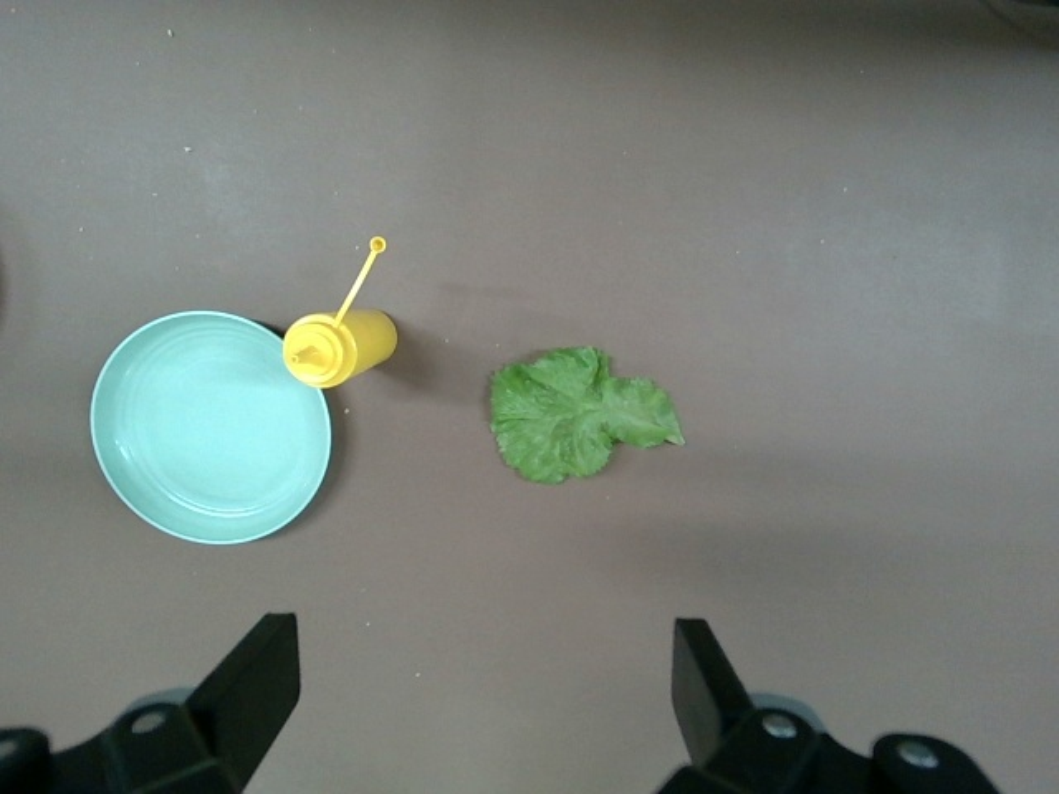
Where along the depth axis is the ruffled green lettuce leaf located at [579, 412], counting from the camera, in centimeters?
about 54.9 cm
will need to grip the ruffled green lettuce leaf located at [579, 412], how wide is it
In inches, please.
about 5.7 in
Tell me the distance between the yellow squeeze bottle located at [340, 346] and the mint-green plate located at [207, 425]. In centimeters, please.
about 22.9 cm
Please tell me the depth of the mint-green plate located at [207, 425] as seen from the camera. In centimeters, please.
about 54.8 cm
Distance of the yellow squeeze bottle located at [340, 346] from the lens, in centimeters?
about 39.6 cm
